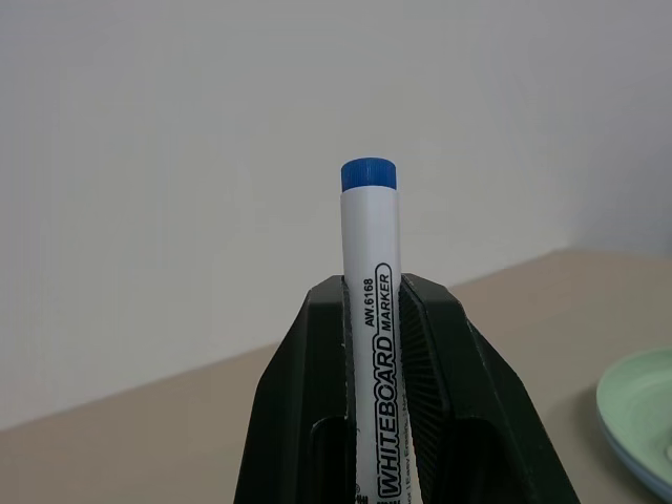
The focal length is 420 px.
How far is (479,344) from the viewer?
68mm

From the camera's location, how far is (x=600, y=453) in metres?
0.275

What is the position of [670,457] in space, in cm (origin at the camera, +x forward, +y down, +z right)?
(25.3, 12.7, 20.7)

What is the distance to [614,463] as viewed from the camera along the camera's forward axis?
265 mm

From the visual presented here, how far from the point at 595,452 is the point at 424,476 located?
28.2 centimetres

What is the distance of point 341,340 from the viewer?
2.68 inches

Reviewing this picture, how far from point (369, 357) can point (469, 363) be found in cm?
2.7

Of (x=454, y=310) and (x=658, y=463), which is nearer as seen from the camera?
(x=454, y=310)

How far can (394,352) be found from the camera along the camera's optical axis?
0.286 ft

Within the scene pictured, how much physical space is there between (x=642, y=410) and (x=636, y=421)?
15 mm

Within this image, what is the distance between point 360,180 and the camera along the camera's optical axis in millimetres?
96

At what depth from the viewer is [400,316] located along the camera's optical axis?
8.8 centimetres

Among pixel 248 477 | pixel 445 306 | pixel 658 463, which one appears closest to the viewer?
pixel 248 477

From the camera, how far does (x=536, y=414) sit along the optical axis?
0.199 feet

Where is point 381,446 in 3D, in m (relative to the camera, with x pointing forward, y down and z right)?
(0.084, 0.040, 0.009)

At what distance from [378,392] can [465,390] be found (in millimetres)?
29

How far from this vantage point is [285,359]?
0.222ft

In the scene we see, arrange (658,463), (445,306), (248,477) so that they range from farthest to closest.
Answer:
(658,463) → (445,306) → (248,477)

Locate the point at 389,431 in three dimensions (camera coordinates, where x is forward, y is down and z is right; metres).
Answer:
(0.085, 0.037, 0.011)

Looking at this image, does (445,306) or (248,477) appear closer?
(248,477)

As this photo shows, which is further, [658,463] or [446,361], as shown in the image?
[658,463]
